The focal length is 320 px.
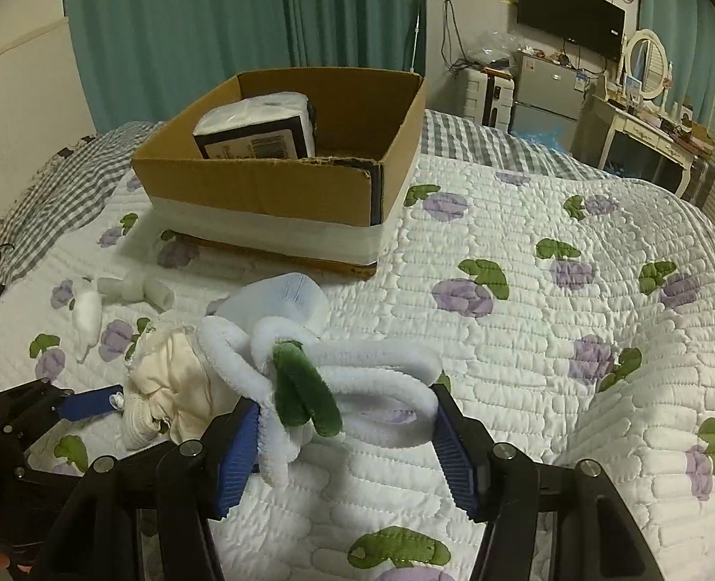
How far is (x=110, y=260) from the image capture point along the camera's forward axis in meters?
0.278

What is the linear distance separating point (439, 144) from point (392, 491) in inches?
15.37

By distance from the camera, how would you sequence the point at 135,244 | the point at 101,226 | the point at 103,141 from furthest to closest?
the point at 103,141 → the point at 101,226 → the point at 135,244

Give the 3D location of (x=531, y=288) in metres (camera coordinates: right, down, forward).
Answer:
(0.143, -0.003, 0.231)

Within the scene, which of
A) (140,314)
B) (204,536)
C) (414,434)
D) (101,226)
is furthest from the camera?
(101,226)

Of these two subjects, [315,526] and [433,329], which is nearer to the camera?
[315,526]

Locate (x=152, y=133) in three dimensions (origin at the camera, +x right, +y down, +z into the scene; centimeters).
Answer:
(-45.6, -36.1, 53.5)

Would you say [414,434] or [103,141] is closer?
[414,434]

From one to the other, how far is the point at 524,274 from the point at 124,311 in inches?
14.27

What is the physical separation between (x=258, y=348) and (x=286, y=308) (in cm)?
6.7

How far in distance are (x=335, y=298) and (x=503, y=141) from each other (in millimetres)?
377

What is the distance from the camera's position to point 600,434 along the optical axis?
13.2 cm

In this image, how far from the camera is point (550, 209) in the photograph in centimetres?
29.0

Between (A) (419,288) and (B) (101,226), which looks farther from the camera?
(B) (101,226)

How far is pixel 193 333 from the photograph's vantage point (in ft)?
0.540

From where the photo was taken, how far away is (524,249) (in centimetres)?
25.9

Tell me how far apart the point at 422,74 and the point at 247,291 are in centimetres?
209.4

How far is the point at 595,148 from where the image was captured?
1366 mm

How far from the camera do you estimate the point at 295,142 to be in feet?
0.651

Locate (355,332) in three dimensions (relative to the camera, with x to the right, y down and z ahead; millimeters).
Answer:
(-1, 29, 216)

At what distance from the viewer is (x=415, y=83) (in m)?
0.260

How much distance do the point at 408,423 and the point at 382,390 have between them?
0.018 meters

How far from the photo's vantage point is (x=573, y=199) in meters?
0.293
